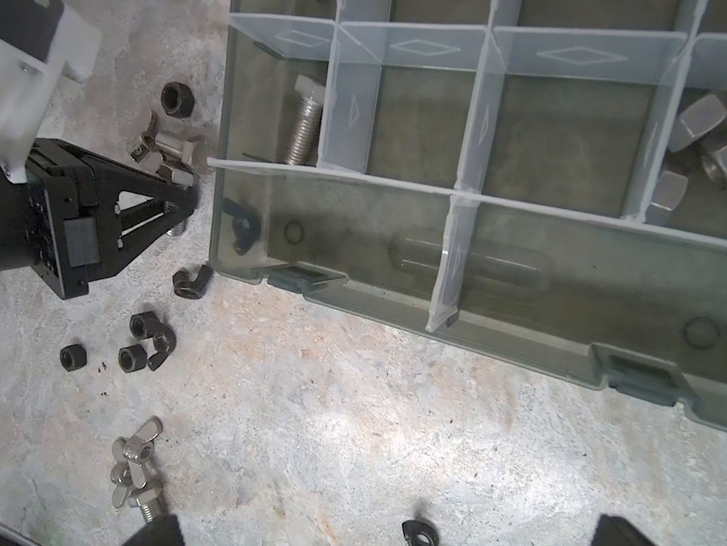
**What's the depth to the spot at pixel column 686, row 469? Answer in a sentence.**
That's 20.2 cm.

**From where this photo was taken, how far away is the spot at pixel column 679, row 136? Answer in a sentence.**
I'd estimate 17.8 cm.

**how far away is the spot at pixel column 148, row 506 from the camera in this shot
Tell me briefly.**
Roughly 36.6 cm from the viewpoint.

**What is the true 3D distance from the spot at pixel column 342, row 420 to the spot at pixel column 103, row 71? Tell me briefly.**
About 32.6 cm, straight-line.

